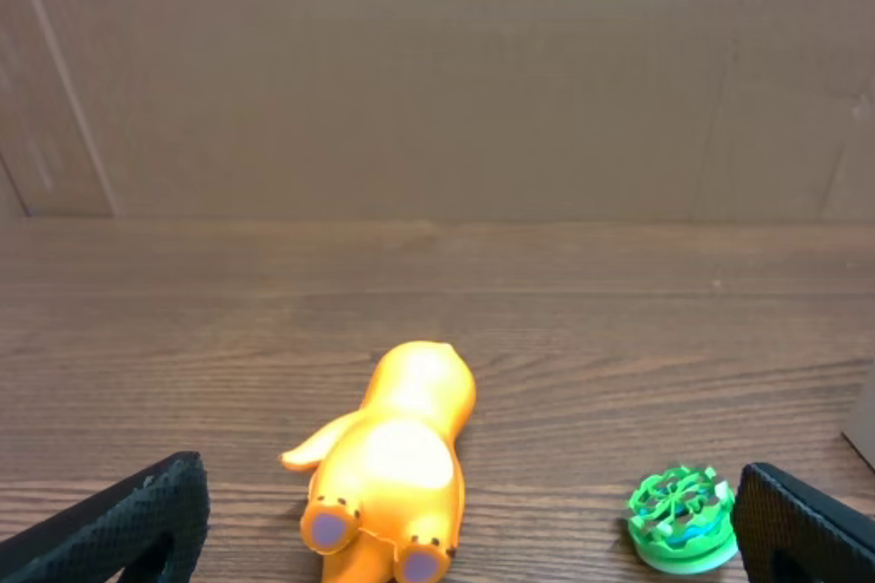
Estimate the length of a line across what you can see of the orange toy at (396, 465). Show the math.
Physical size ≈ 8.3 cm
Opposite edges: (284, 465), (458, 465)
Apparent size = 458 − 284 = 174 px
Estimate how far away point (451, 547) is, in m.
0.216
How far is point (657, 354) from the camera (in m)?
0.404
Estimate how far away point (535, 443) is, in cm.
32.7
